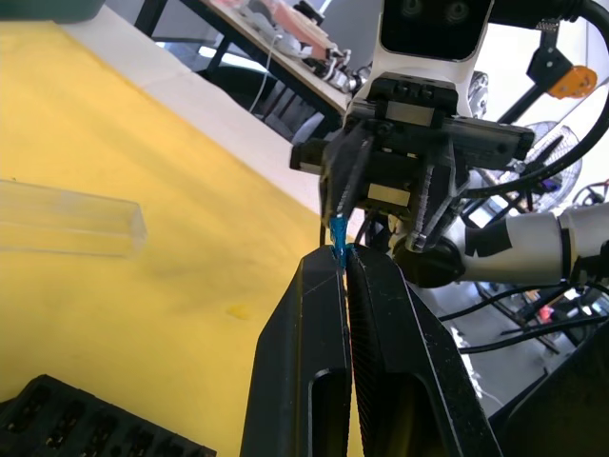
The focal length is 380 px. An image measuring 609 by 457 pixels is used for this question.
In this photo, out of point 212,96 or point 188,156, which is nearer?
point 188,156

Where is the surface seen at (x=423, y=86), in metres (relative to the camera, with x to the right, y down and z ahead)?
(0.049, -0.059, 0.153)

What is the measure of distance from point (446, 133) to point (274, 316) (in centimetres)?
12.3

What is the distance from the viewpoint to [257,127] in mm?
651

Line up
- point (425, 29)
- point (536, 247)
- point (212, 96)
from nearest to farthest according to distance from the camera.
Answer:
point (425, 29), point (536, 247), point (212, 96)

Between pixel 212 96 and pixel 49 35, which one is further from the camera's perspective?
pixel 212 96

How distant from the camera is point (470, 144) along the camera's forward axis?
0.158m

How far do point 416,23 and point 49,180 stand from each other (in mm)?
258

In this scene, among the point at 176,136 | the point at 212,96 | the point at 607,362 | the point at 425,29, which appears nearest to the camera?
the point at 425,29

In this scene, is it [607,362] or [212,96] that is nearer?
[607,362]

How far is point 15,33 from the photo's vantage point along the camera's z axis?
1.212 feet

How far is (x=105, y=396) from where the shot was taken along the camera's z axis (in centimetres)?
19.3

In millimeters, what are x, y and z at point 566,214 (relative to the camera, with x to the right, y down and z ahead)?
(238, -13, 335)

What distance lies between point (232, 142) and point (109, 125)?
21.0cm

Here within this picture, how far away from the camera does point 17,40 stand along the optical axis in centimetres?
36.3

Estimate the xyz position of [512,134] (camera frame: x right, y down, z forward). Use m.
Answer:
(0.086, -0.039, 0.154)

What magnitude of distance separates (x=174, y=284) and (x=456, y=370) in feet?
0.800

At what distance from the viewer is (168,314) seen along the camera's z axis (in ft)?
0.823

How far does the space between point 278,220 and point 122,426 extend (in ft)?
0.953

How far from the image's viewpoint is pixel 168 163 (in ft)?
1.236

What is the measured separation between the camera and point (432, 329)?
2.57 inches

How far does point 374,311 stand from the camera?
6.7 cm

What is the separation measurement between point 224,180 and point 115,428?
296 mm
